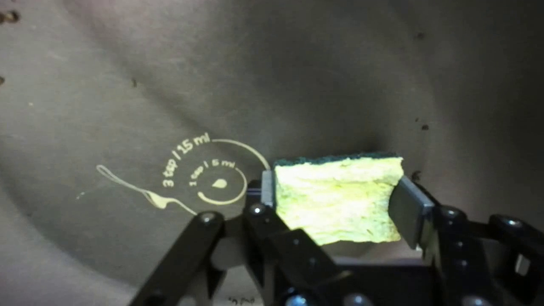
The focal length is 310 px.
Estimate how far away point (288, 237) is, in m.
0.10
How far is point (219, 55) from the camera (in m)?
0.13
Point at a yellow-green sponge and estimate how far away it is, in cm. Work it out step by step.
Position in the image: (335, 197)
Opposite edges: (338, 158), (342, 241)
Span in the image = sqrt((342 - 338)^2 + (241 - 158)^2) = 83 px
Real span: about 4.4 cm
Depth = focal length * real span / span in the image = 310 * 4.4 / 83 = 16.4 cm
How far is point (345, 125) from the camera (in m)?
0.15
